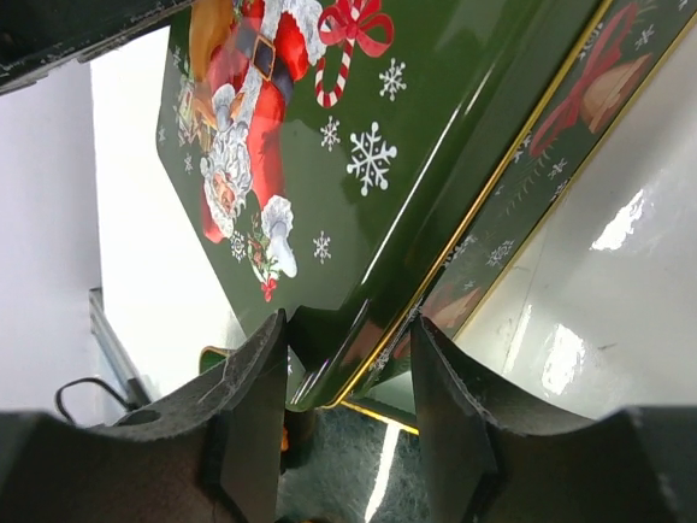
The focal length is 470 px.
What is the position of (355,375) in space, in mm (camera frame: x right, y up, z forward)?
(2, -34, 139)

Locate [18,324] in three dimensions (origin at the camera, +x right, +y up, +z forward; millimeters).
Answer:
(-481, -92, 689)

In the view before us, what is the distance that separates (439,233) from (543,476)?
0.081 meters

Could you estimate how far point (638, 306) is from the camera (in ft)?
0.432

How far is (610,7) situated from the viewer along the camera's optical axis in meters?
0.085

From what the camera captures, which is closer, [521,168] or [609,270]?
[521,168]

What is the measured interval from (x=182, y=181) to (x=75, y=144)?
53.4 centimetres

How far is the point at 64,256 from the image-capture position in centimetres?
68.9

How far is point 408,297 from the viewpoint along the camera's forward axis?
12.0 cm

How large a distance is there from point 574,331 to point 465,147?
8.5 cm

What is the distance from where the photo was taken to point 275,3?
0.138m

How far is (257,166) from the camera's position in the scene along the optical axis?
15.7cm

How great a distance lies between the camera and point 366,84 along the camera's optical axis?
0.111 meters

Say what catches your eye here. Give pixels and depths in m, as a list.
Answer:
- tin wall (577, 104): 0.103 m

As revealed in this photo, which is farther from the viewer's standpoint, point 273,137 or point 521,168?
point 273,137

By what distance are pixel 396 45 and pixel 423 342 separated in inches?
2.76

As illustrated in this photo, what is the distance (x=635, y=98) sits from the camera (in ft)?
0.399

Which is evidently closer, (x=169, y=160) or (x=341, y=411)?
(x=169, y=160)
